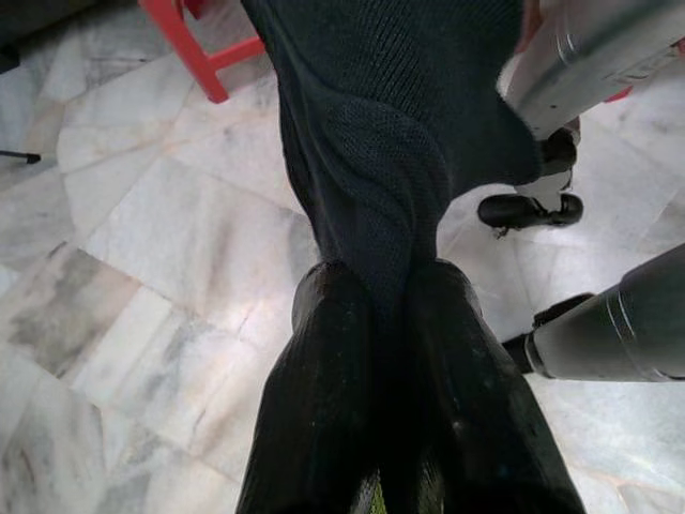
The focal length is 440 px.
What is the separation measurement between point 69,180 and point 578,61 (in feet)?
3.958

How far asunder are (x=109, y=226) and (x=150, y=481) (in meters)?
0.598

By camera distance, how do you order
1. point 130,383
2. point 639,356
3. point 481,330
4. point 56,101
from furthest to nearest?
point 56,101 > point 130,383 > point 639,356 > point 481,330

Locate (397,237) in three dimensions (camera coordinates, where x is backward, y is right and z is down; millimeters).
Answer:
(-80, 9, -3)

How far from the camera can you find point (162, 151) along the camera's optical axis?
1.076 meters

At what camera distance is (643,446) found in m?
0.691

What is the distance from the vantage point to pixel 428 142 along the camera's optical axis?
0.269 feet

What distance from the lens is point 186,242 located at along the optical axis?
1.004 metres

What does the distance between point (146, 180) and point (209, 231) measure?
0.779 ft

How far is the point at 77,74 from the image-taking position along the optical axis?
1208mm

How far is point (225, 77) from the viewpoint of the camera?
1.076 meters

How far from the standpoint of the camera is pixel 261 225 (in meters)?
0.961

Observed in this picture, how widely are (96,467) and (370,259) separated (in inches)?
44.88

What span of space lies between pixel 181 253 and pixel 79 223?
32.2 cm

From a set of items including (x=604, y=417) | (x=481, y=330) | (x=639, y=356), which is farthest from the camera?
(x=604, y=417)

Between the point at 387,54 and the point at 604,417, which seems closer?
the point at 387,54

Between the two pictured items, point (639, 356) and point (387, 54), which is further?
point (639, 356)

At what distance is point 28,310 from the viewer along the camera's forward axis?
109.0 centimetres

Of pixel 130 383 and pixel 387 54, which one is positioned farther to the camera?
pixel 130 383

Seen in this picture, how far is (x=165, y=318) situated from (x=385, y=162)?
1.004m

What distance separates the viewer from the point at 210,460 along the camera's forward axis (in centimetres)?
88.5

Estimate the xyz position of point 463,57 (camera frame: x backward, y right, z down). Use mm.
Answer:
(-87, 24, -40)

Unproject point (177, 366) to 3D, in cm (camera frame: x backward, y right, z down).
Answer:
(-94.7, -37.2, 24.5)
